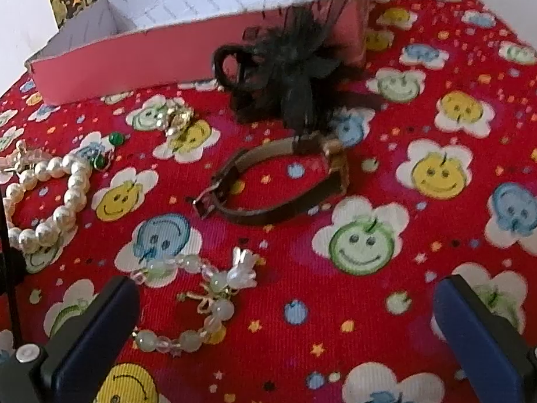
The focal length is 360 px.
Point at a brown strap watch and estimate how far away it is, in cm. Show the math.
Location: (211, 202)
Edge pixels: (193, 204), (347, 162)
Size in pixels = sqrt((347 - 193)**2 + (204 - 162)**2) = 160 px
Actual size ~ 7.2 cm
Distance from the camera = focal length * actual size / size in pixels = 360 * 7.2 / 160 = 16.2 cm
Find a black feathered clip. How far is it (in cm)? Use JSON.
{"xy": [289, 75], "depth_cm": 18.0}
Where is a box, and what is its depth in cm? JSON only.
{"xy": [172, 2], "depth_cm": 36.3}
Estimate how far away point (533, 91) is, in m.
0.196
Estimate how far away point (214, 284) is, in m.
0.128
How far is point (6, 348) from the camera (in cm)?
11.6
